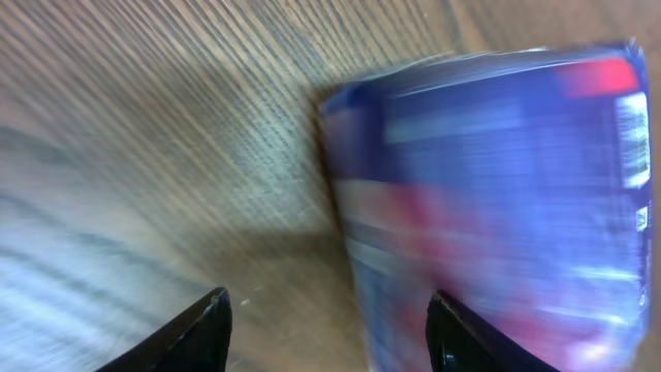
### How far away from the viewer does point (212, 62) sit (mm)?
125 millimeters

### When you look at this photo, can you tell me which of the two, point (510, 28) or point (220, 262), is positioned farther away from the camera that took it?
point (510, 28)

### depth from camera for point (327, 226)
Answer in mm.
146 millimeters

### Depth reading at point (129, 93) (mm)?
118 millimeters

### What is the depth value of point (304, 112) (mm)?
137 millimeters

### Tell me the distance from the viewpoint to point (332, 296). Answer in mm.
151 millimeters

